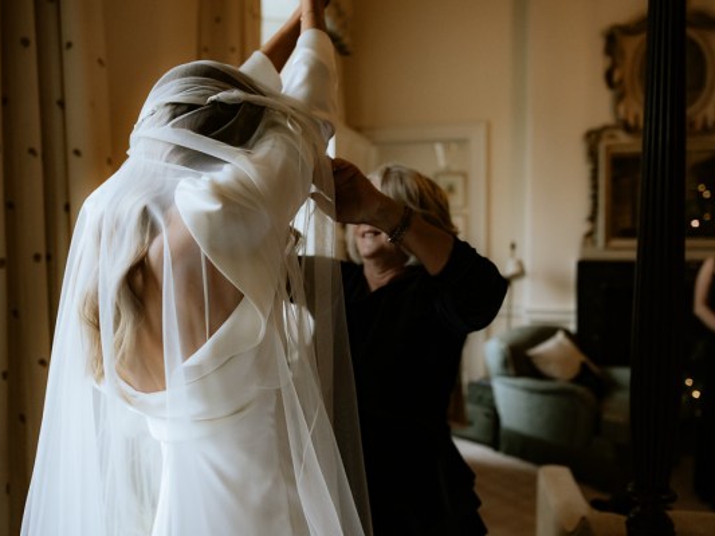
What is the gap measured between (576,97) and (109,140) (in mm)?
4007

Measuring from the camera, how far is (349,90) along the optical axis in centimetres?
505

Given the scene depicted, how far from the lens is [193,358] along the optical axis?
2.40ft

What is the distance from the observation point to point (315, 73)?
86 cm

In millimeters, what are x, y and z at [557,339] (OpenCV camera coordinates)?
(1369, 491, 3843)

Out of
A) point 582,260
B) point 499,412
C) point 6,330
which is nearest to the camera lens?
point 6,330

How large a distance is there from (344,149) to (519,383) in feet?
6.38

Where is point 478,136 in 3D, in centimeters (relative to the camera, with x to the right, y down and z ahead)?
(102, -111, 474)

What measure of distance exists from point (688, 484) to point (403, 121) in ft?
11.2

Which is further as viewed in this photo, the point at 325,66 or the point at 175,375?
the point at 325,66

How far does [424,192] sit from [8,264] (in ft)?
3.03

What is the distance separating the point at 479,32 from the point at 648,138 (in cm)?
412

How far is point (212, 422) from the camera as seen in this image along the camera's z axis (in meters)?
0.78

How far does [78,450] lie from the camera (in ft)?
2.89

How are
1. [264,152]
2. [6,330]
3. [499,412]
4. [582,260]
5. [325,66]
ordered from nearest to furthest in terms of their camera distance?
[264,152] < [325,66] < [6,330] < [499,412] < [582,260]

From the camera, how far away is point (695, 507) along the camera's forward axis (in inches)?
115

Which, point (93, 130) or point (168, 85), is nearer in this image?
point (168, 85)

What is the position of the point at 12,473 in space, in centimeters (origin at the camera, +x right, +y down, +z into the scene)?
(-77, 46, 127)

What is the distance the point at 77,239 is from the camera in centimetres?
86

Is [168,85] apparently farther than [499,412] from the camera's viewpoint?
No

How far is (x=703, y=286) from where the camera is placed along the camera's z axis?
119 inches

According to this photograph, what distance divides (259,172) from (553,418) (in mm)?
3163

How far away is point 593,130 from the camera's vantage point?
14.5 feet
